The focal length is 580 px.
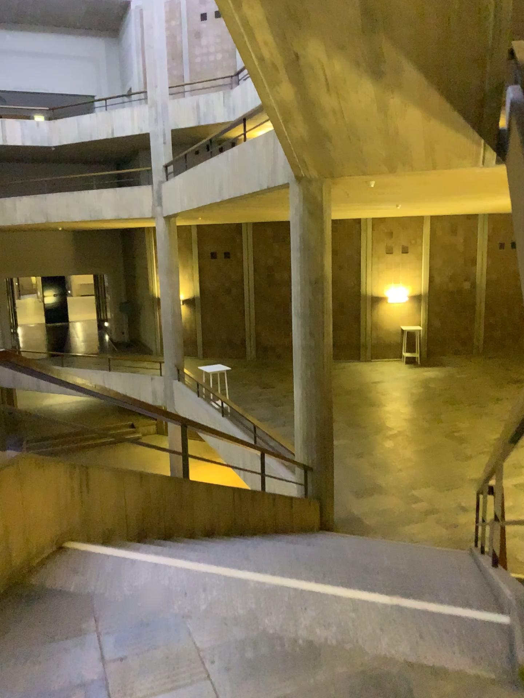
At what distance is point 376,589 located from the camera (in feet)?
7.54

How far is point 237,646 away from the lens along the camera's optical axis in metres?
1.97

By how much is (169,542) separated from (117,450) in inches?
23.4

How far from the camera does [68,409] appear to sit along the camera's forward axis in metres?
2.91

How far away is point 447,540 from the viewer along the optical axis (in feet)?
14.8

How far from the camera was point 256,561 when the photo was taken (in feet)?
9.14

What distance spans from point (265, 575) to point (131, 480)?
1.21m

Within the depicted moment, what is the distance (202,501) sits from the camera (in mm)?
4254

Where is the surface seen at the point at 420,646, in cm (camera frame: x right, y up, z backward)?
(53, -102, -194)

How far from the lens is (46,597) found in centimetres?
229

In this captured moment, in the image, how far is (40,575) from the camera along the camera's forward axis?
2439mm

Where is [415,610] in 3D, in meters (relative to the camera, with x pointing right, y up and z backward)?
(0.57, -1.00, -2.14)

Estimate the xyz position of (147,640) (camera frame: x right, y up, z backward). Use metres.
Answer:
(-0.39, -1.04, -2.01)

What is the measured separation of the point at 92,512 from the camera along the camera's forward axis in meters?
2.96
